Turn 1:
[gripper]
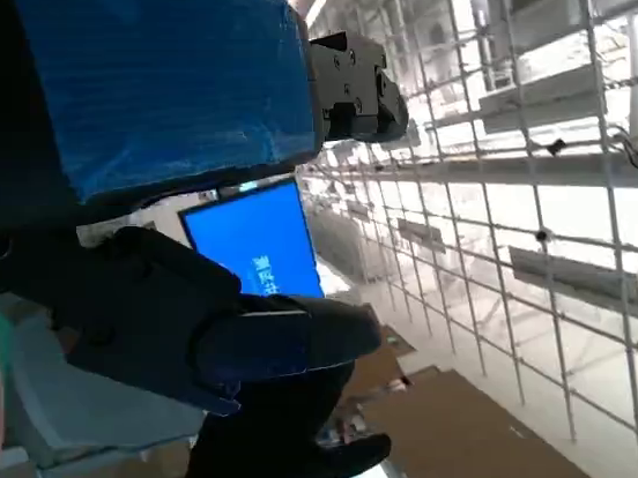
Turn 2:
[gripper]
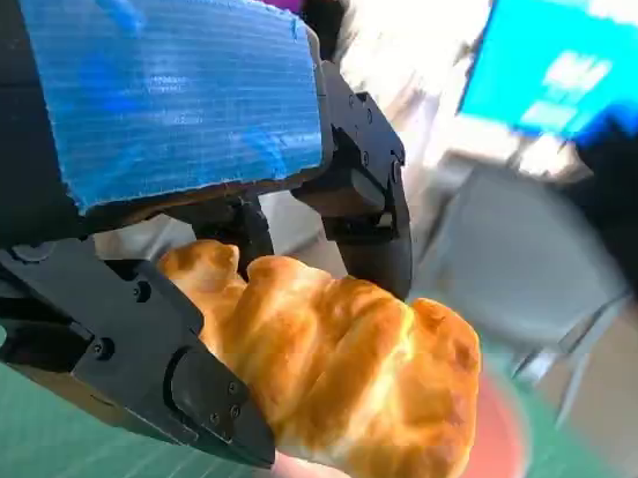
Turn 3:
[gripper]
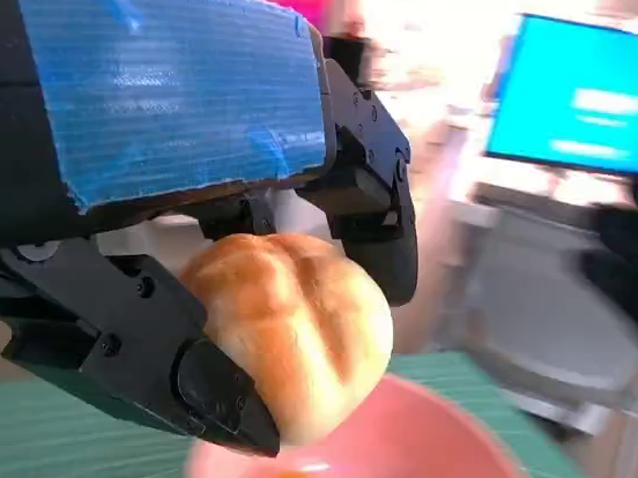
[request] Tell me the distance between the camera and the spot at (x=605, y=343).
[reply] 0.98 meters.
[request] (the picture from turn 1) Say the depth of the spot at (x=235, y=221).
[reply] 1.34 meters.
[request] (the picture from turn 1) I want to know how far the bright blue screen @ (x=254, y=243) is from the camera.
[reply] 1.36 meters.
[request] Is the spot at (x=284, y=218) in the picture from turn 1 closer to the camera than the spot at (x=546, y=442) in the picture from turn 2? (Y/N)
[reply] N.
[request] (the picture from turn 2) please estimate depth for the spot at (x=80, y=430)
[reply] 0.34 meters.
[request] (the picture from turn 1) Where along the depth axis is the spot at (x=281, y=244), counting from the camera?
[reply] 1.39 meters.
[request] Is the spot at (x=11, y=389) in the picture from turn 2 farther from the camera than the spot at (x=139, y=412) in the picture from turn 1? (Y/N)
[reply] N.
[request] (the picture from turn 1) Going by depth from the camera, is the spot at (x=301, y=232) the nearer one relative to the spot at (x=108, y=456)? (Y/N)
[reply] N.
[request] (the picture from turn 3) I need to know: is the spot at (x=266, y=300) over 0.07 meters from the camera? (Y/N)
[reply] Y.
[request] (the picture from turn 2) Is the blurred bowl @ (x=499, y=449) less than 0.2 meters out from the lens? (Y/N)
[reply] N.
